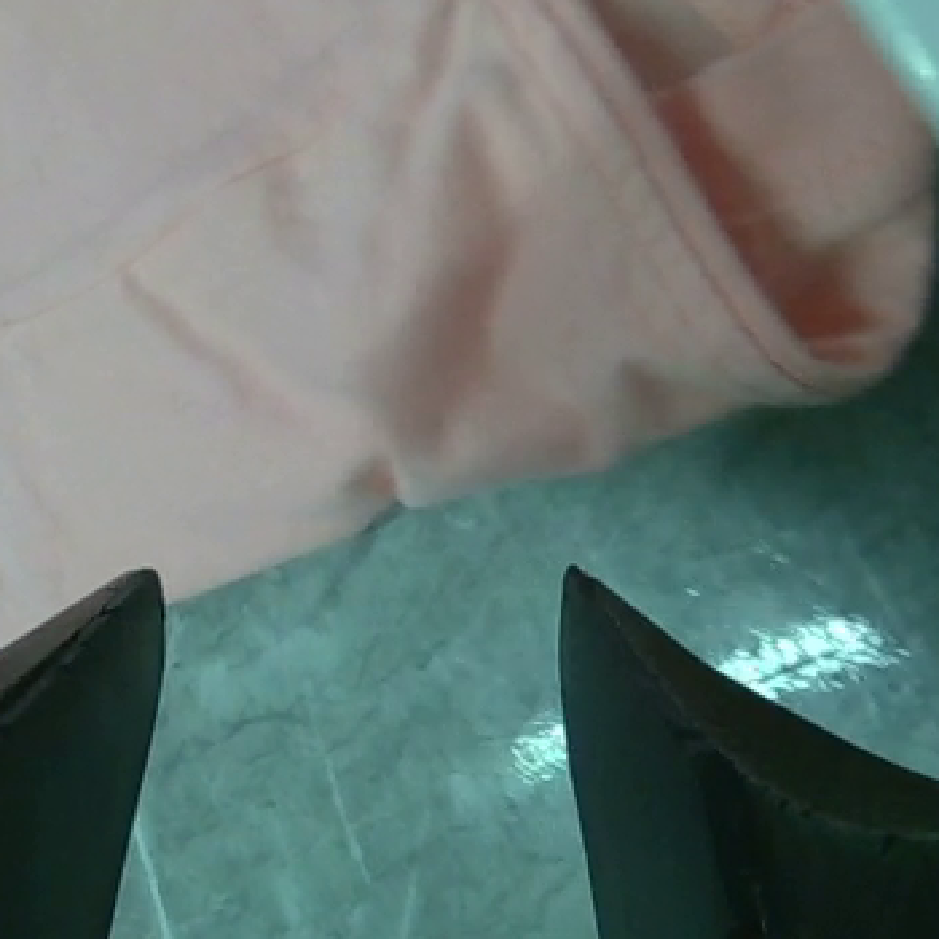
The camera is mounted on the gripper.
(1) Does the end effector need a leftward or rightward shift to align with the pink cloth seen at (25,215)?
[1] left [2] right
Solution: 1
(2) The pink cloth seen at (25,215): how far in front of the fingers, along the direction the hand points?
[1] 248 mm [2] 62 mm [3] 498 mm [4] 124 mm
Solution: 4
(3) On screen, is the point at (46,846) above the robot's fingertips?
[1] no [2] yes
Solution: 1
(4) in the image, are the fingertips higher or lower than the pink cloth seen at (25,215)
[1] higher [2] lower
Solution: 2
